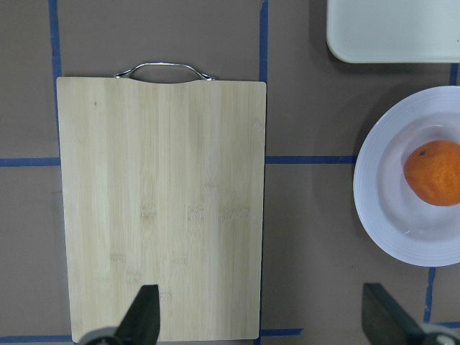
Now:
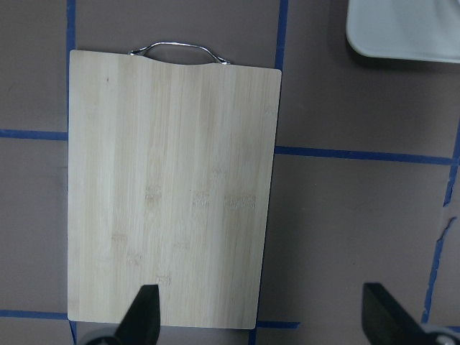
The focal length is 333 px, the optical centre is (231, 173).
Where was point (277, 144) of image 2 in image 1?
[267, 155]
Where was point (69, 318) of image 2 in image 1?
[73, 340]
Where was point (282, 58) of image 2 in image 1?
[265, 70]
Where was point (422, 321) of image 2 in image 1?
[424, 320]
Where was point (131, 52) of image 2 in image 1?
[117, 75]
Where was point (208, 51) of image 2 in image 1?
[192, 68]
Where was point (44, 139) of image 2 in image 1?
[37, 166]
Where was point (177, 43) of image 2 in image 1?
[161, 63]
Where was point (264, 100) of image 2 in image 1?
[251, 113]
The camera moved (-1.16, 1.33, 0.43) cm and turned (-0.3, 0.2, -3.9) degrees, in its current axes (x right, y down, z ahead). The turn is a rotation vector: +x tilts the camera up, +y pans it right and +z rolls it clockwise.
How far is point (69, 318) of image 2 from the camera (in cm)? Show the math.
Match in image 1: (73, 340)
Lens distortion: small
Without the rotation = (73, 340) rotated by (0.3, -0.2, 3.9) degrees = (61, 327)
Disparity in y = 327 - 318 = 9 px, too small to triangulate
Depth ≈ 42.8 cm
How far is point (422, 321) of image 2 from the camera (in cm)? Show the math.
Match in image 1: (424, 320)
Lens distortion: small
Without the rotation = (424, 320) rotated by (0.3, -0.2, 3.9) degrees = (412, 330)
Disparity in x = 412 - 422 = -10 px
Pixels from centre = 412 - 231 = 181 px
Depth = (focal length × move right - pixels from centre × move ahead) / disparity = (333 × (-1.16) - 181 × 0.43) / (-10) = (-386.28 - 77.83) / (-10) = -464.11 / (-10) = 46.4 cm
